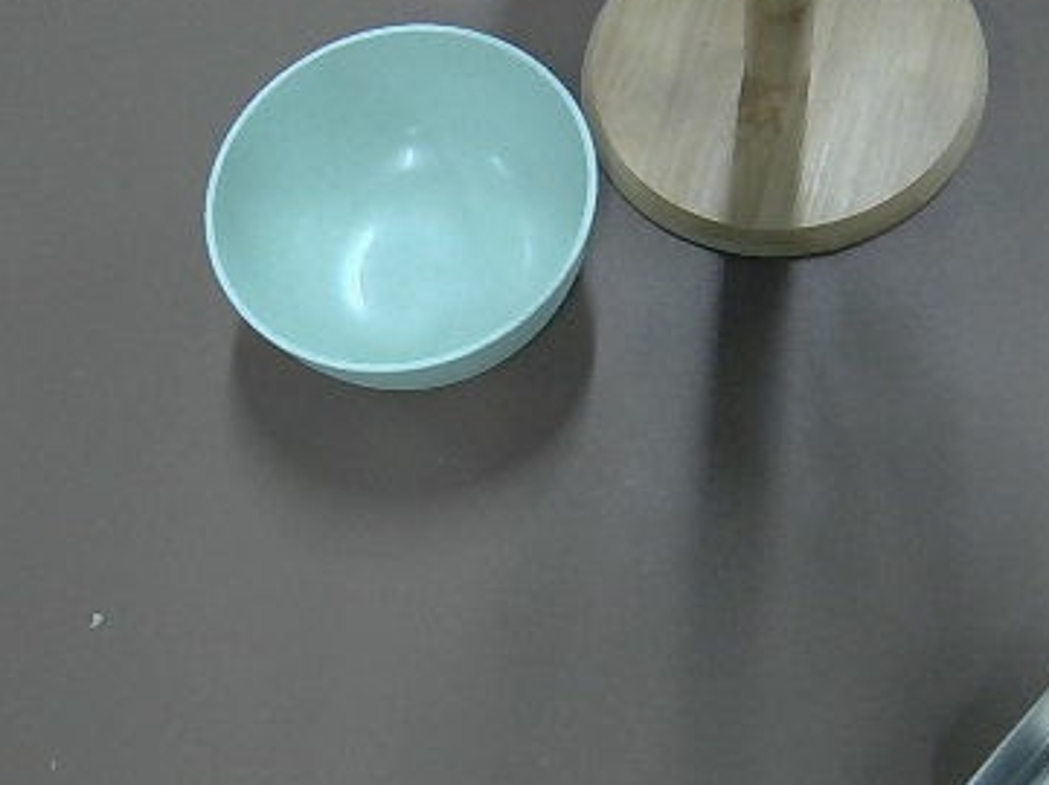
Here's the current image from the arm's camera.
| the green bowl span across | 13.3 centimeters. |
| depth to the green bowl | 50.4 centimeters. |
